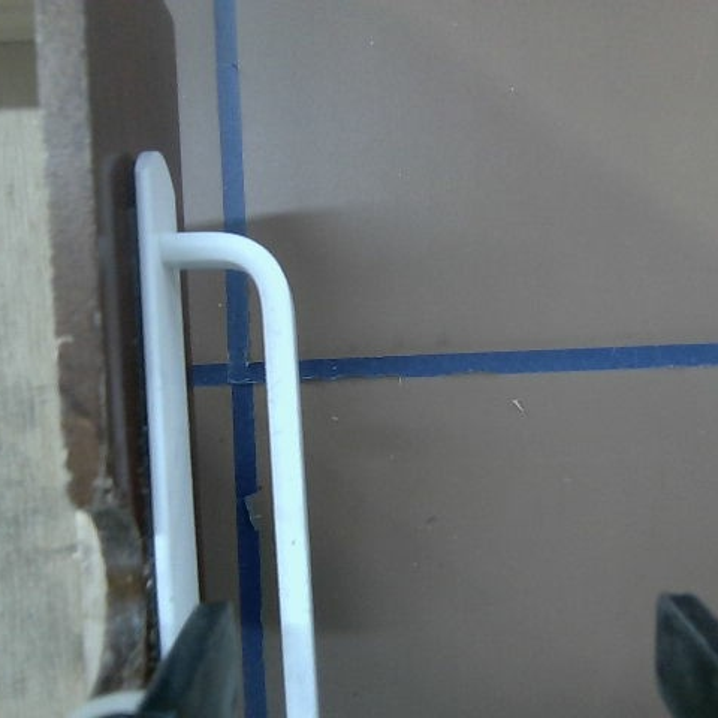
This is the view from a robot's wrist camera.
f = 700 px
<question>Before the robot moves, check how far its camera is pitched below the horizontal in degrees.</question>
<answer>83</answer>
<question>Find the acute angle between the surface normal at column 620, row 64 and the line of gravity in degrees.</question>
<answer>0</answer>
